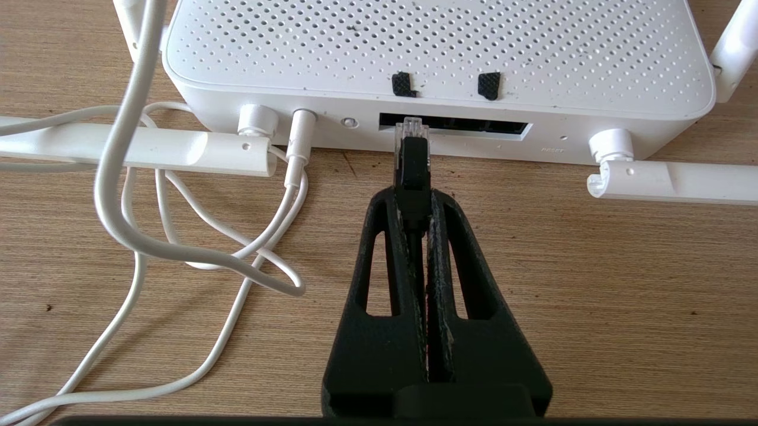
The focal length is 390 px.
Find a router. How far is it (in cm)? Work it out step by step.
Position in the image: (438, 59)
Opposite edges: (173, 82), (715, 82)
Span in pixels = 715 - 173 = 542 px
Physical span: about 20.1 cm
Depth = focal length * physical span / span in pixels = 390 * 20.1 / 542 = 14.5 cm
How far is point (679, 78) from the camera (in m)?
0.143
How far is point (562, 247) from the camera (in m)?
0.154
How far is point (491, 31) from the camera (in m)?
0.149
